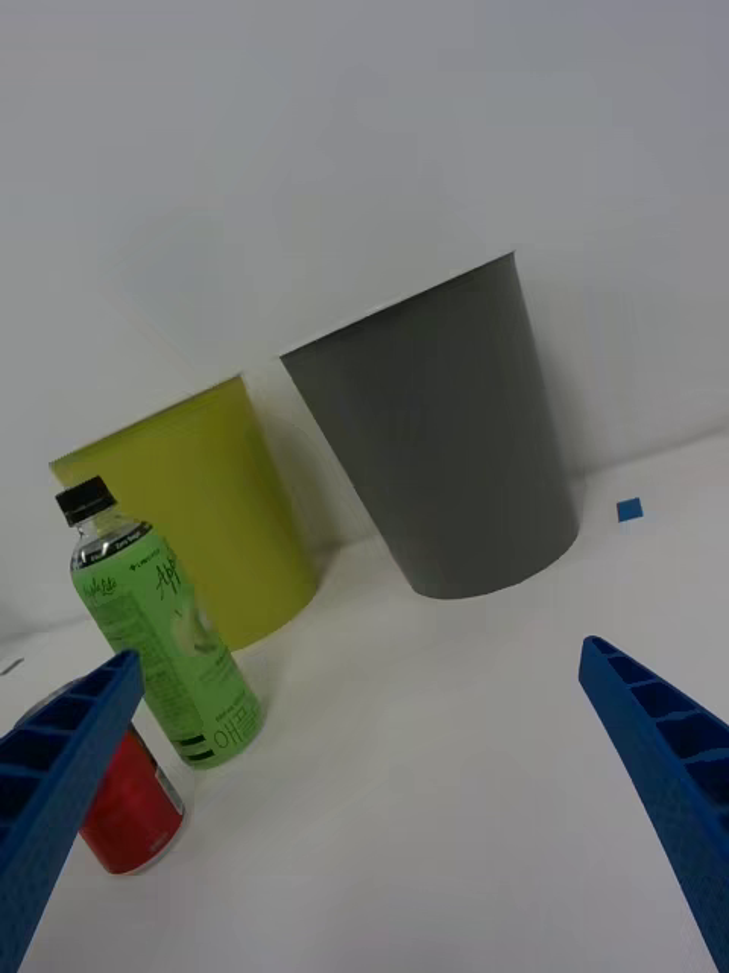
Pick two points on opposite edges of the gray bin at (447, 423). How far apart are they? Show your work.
Physical size ≈ 15.8 cm
Edge pixels: (356, 487), (545, 404)
Apparent size = √((545 − 356)² + (487 − 404)²) = 206 px
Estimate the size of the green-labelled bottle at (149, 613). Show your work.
Physical size ≈ 20.3 cm
Edge pixels: (75, 488), (234, 754)
Apparent size = √((234 − 75)² + (754 − 488)²) = 310 px
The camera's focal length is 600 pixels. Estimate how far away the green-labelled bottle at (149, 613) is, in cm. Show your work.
Depth = focal length × physical size ÷ apparent size = 600 × 20.3 ÷ 310 = 39.3 cm
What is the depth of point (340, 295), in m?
0.58
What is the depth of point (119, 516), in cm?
38.8
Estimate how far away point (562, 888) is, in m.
0.23
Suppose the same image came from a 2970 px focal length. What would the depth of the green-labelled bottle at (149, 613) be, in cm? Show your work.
Depth = focal length × physical size ÷ apparent size = 2970 × 20.3 ÷ 310 = 194.5 cm
